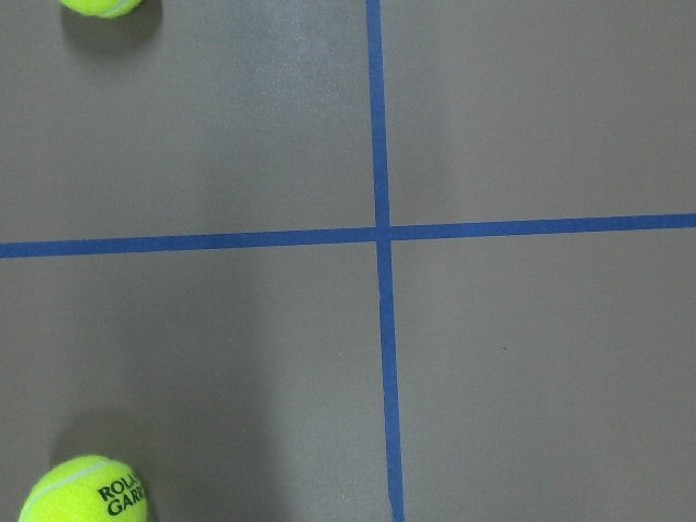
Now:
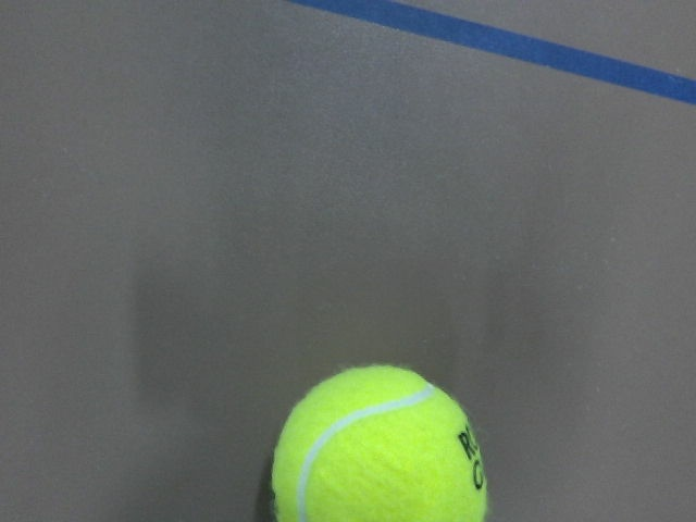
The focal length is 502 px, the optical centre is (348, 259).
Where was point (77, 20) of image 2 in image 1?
out of view
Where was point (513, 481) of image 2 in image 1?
[210, 497]
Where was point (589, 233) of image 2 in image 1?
[217, 337]
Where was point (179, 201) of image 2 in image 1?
out of view
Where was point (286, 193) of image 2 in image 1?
[28, 365]
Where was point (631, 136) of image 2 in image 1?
[228, 273]
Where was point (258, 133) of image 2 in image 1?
[3, 336]
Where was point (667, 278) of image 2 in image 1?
[275, 351]
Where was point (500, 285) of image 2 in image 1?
[170, 383]
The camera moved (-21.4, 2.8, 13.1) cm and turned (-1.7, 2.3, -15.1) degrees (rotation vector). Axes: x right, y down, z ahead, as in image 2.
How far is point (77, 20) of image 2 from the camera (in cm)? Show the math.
Match in image 1: out of view, so can't triangulate
Depth ≈ 18.9 cm
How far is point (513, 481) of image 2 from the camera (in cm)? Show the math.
Match in image 1: (210, 497)
Lens distortion: small
Corrected for the turn = (210, 497) rotated by (1.7, -2.3, 15.1) degrees = (134, 436)
Parallax in x = 134 − 513 = -379 px
Pixels from centre = 134 − 348 = -214 px
Depth = (focal length × move right − pixels from centre × move ahead) ÷ parallax = (502 × (-21.4) − (-214) × 13.1) ÷ (-379) = (-10742.8 − (-2803.4)) ÷ (-379) = -7939.4 ÷ (-379) = 20.9 cm
